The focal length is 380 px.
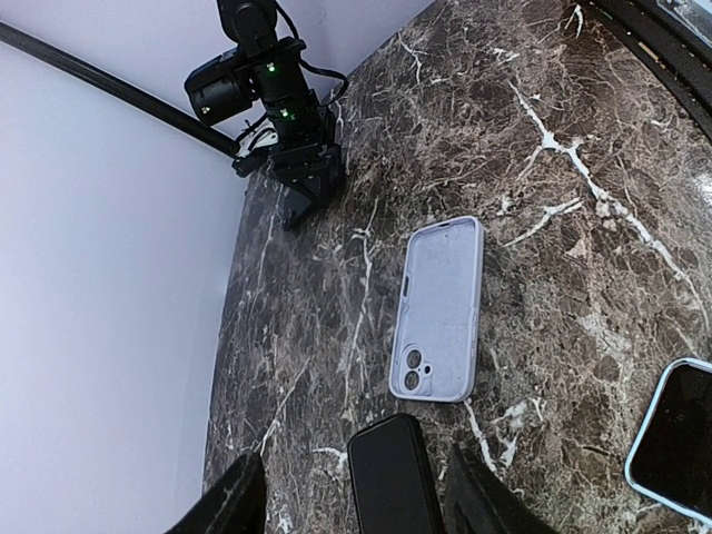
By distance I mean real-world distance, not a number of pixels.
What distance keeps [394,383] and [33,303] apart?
1.852 ft

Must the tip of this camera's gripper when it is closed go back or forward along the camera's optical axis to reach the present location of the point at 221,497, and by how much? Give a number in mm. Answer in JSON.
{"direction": "back", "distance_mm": 26}

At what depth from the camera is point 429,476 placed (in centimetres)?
24.5

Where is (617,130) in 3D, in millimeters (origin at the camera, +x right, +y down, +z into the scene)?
(205, -104, 225)

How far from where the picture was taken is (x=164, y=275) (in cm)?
65.7

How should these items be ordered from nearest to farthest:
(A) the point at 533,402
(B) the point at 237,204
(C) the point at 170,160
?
(A) the point at 533,402
(C) the point at 170,160
(B) the point at 237,204

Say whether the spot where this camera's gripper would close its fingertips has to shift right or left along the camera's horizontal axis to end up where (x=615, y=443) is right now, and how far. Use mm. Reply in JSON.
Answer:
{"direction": "right", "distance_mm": 151}

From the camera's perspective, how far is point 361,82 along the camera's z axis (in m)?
0.591

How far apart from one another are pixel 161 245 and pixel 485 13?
66.8 centimetres

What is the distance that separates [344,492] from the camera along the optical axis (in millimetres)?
304

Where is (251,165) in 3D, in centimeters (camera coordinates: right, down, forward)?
(-12.5, -13.5, 48.0)

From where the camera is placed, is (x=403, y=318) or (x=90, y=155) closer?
(x=403, y=318)

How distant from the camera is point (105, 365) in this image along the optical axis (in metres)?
0.517

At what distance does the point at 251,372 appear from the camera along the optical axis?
20.09 inches

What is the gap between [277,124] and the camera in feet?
1.379

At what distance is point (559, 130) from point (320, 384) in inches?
13.07

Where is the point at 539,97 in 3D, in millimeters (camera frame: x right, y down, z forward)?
(176, -157, 296)

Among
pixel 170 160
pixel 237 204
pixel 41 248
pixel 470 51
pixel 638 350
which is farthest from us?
pixel 237 204

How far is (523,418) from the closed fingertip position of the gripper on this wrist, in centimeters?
17.4

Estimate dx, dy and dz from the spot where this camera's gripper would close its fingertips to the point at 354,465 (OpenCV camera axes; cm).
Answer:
(0.4, 11.3, 20.2)

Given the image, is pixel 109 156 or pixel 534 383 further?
pixel 109 156

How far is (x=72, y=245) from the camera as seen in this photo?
0.547 m

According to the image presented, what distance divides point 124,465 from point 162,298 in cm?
30.2

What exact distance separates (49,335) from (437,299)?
57.1 centimetres

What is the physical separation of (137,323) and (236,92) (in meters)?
0.430

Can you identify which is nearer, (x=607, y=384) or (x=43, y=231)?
(x=607, y=384)

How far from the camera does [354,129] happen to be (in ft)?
1.777
